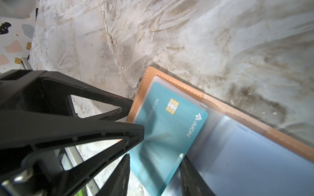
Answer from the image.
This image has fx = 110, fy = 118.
With respect to the gripper tips, the lateral displacement of the salmon-pink card holder near (221,105) is 5.2 cm right.
With respect to the gripper tips, the lateral displacement of the teal credit card near (169,129) is 1.4 cm right.
To bring the jaws onto the salmon-pink card holder near (221,105) vertically in the wrist view, the gripper should travel 4.4 cm up.
The along-axis distance from the fingertips to the teal credit card near (169,129) works out to 1.0 cm.
The up/down offset of the teal credit card near (169,129) from the tool axis, in the gripper's frame, is 2.3 cm up.
